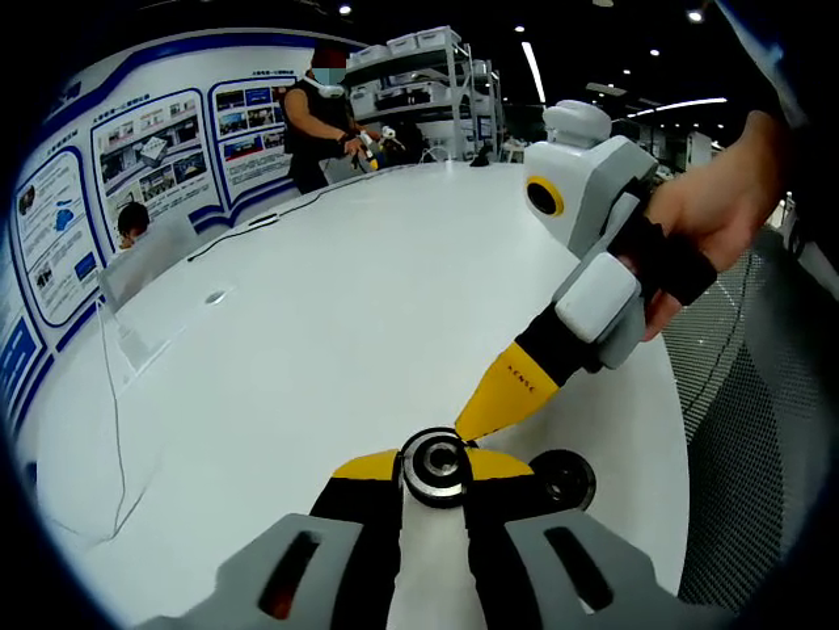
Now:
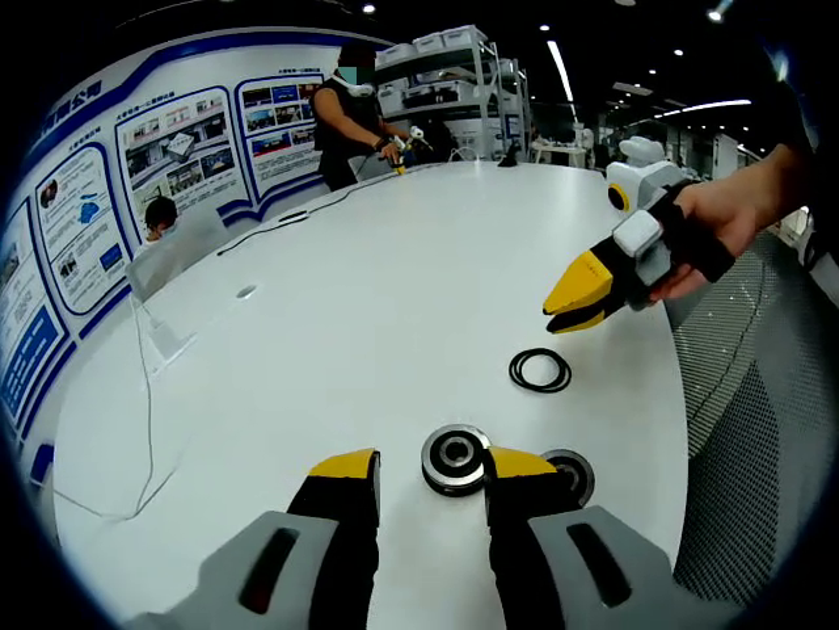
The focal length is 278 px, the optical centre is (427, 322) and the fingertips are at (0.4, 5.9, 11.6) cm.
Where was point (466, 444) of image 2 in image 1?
[452, 450]
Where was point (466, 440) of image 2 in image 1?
[451, 446]
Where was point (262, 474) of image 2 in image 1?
[239, 490]
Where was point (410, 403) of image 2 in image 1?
[388, 408]
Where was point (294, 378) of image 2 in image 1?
[264, 385]
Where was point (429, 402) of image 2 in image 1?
[407, 406]
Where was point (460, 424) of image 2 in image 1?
[444, 428]
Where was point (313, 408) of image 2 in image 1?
[286, 417]
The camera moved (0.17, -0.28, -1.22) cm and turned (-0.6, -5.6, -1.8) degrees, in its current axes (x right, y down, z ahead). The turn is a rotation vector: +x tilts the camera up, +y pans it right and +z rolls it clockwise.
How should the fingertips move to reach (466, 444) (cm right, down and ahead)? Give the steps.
Match in image 1: (452, 450)
Lens distortion: small
Without the rotation = (452, 450) rotated by (0.6, 5.6, 1.8) degrees = (475, 449)
Parallax in x = 475 - 466 = 9 px, too small to triangulate
Estimated depth ≈ 14.9 cm
Right of the camera ≈ 2.2 cm
Down from the camera ≈ 7.1 cm
From the fingertips = (right, down, depth) - fingertips = (2.2, 7.1, 14.9) - (0.4, 5.9, 11.6) = (1.8, 1.2, 3.3) cm
Between the fingers? no
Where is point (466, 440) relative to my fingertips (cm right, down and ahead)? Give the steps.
Match in image 1: (451, 446)
Lens distortion: small
Without the rotation = (451, 446) rotated by (0.6, 5.6, 1.8) degrees = (475, 445)
Parallax in x = 475 - 466 = 9 px, too small to triangulate
Estimated depth ≈ 15.2 cm
Right of the camera ≈ 2.2 cm
Down from the camera ≈ 6.9 cm
From the fingertips = (right, down, depth) - fingertips = (2.2, 6.9, 15.2) - (0.4, 5.9, 11.6) = (1.8, 1.0, 3.6) cm
Between the fingers? no
